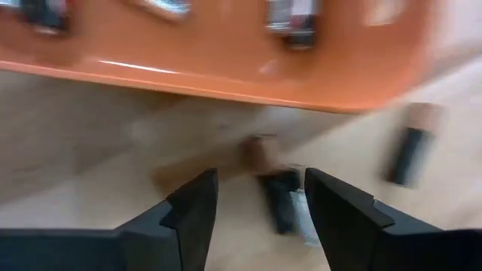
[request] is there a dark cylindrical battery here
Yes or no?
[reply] yes
